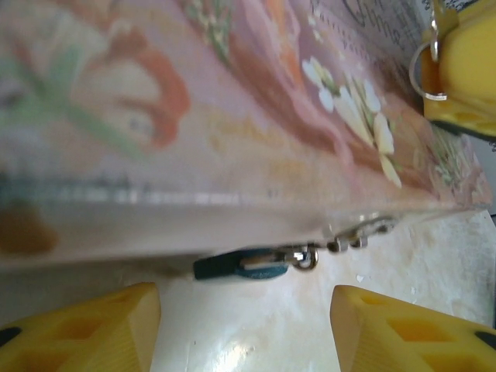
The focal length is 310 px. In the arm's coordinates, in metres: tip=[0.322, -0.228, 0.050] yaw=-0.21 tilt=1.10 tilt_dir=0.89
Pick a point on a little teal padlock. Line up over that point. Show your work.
Little teal padlock: at (240, 268)
Where the gripper would land: (182, 307)
Offset right in the image ~ -0.002 m
Offset up in the image ~ 0.009 m
Image right, in the arm's axes = (cos(yaw), sin(yaw)) = (cos(-0.21), sin(-0.21)) = (0.978, -0.208)
Image up, in the arm's axes = (-sin(yaw), cos(yaw)) = (0.208, 0.978)
Move = offset right * image right + offset up * image up = -0.002 * (0.978, -0.208) + 0.009 * (0.208, 0.978) = (0.000, 0.009) m
New position = tip + move = (0.322, -0.228) + (0.000, 0.009) = (0.322, -0.219) m
Length of the move = sqrt(0.000**2 + 0.009**2) = 0.009 m
Already lined up (within 0.02 m)? 0.009 < 0.02, so yes
